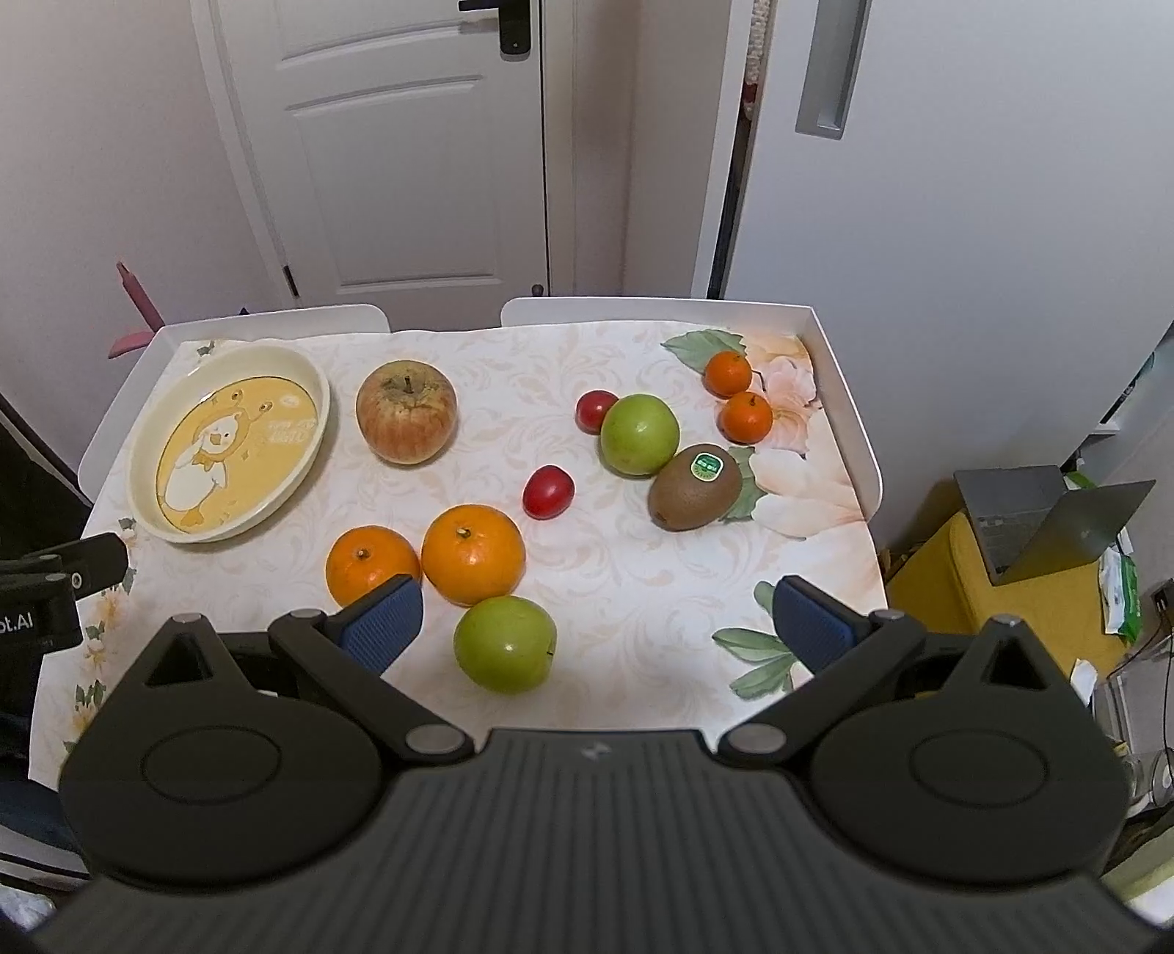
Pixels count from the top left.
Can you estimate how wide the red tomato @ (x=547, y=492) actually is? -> 31mm
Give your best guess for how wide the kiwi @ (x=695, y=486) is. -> 65mm
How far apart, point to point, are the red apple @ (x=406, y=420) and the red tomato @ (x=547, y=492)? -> 103mm
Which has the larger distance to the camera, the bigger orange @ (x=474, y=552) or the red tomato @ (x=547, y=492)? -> the red tomato
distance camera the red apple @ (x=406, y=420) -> 339mm
